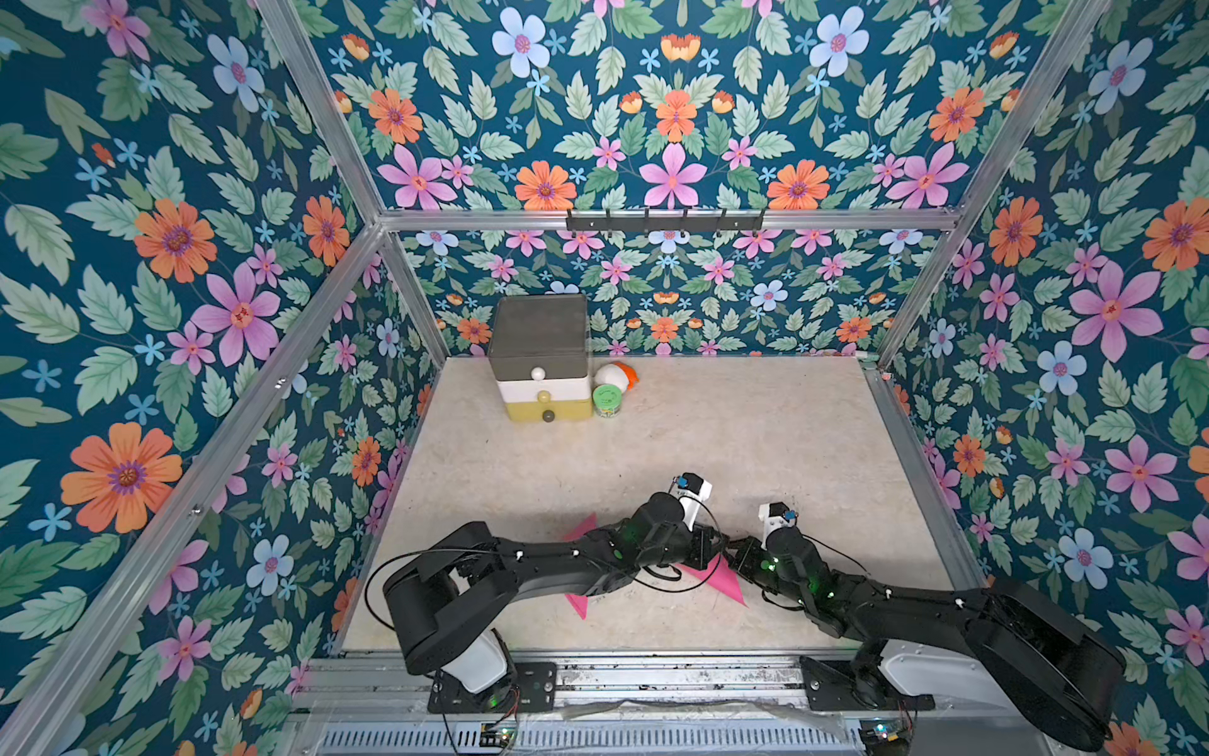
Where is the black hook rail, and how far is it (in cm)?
(609, 224), 92.5 cm
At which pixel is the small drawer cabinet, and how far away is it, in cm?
(539, 363), 93.2 cm
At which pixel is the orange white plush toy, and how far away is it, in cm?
(613, 372), 112.1 cm
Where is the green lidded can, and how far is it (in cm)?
(607, 399), 107.0 cm
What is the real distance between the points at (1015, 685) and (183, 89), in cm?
114.5
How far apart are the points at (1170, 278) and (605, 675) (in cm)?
98.1
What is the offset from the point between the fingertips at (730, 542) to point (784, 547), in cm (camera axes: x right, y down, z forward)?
5.5, -3.2, -12.6
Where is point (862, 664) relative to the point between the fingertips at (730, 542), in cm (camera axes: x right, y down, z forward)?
15.8, 12.6, -15.0
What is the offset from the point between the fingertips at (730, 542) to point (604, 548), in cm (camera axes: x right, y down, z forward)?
-20.8, -4.3, -16.3
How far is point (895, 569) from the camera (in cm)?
86.4
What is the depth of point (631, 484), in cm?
99.0
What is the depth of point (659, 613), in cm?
82.5
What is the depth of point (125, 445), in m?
0.510
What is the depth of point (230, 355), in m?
0.641
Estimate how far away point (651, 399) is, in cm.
113.9
